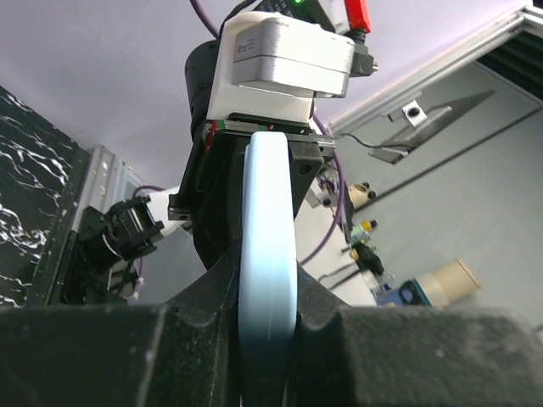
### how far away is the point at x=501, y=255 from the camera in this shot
Its depth is about 226.5 cm.

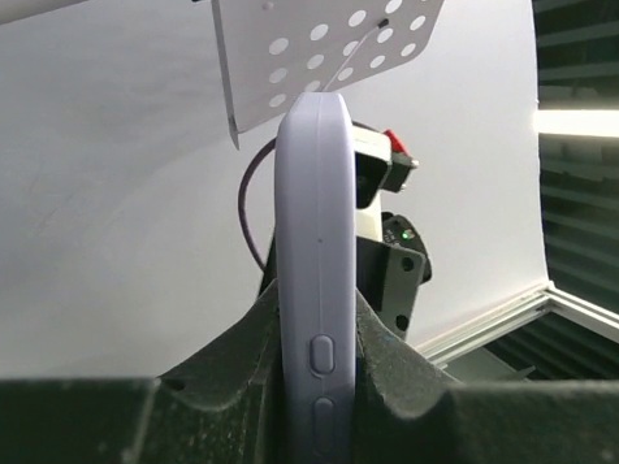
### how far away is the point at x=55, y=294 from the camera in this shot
Its depth is about 70.4 cm.

